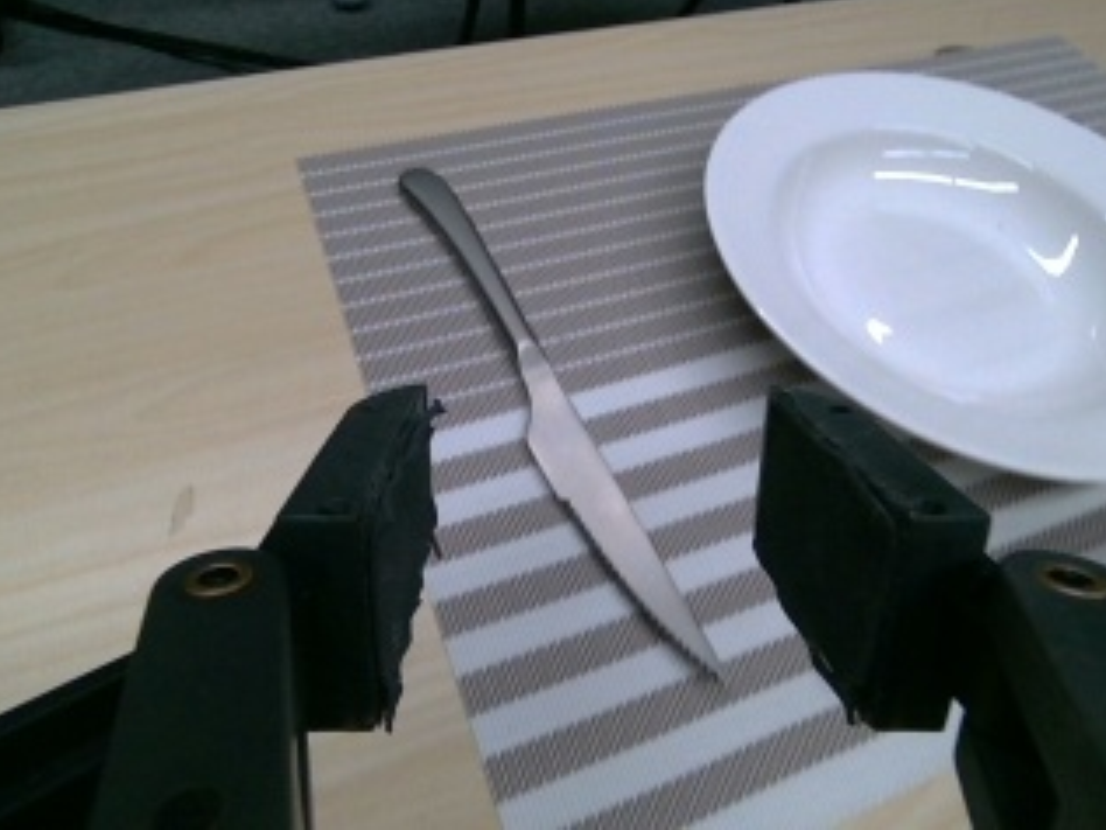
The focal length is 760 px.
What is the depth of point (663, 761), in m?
0.207
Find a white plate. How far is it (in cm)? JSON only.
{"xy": [971, 260], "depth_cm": 32.0}
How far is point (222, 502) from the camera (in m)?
0.236
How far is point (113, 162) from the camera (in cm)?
31.7
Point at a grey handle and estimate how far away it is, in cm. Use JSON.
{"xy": [425, 187], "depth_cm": 31.4}
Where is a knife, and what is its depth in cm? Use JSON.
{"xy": [565, 450], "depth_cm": 25.6}
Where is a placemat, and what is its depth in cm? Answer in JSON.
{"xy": [624, 744], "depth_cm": 20.8}
